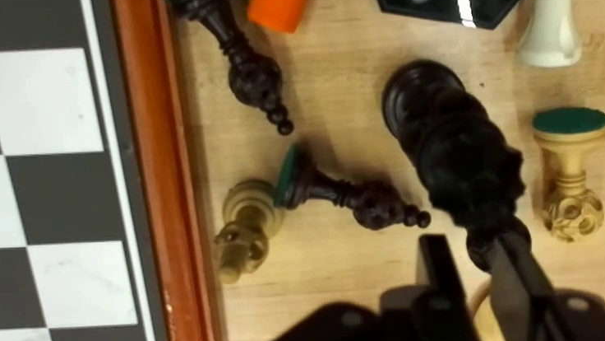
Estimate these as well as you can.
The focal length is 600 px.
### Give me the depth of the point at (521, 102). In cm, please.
The point at (521, 102) lies at roughly 25.5 centimetres from the camera.

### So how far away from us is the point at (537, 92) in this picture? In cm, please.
In camera coordinates, the point at (537, 92) has a depth of 25.3 centimetres.

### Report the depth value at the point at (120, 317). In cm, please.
From where the picture was taken, the point at (120, 317) is about 27.2 centimetres away.

